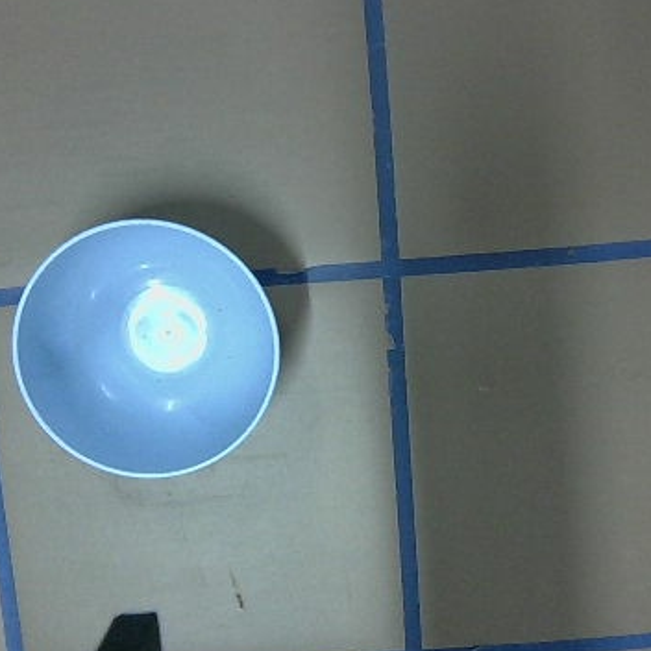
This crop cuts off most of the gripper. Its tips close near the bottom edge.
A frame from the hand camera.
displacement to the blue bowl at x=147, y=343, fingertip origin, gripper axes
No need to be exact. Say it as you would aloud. Left by thirteen centimetres, up by one centimetre, forward by thirty-four centimetres
